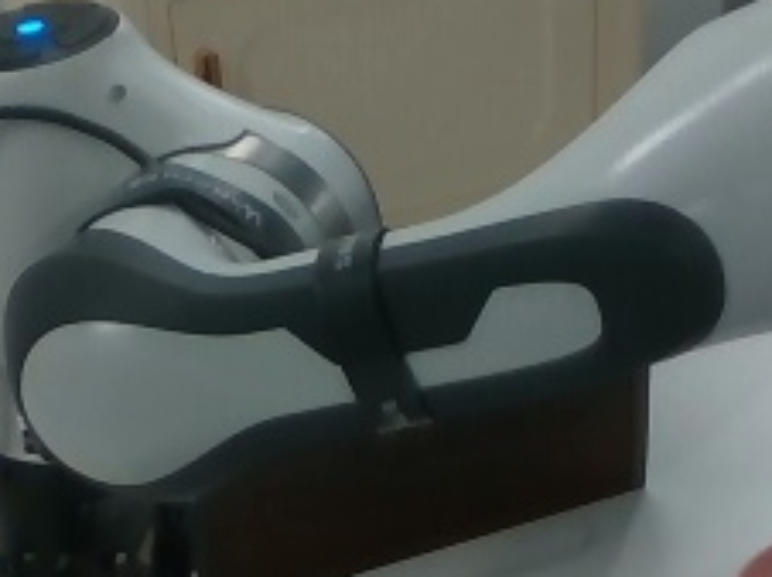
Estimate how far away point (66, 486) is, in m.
0.89
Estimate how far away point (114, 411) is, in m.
0.71
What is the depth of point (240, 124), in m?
0.79
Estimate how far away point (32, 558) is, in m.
0.92
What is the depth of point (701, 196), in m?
0.64
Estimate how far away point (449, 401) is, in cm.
68.9
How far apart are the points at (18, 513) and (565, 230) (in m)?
0.34
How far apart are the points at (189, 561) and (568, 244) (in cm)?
39.1
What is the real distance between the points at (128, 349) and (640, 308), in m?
0.17
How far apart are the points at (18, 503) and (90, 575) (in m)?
0.07
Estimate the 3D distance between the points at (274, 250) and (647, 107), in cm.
14.9
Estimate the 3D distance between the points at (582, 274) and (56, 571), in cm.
35.6
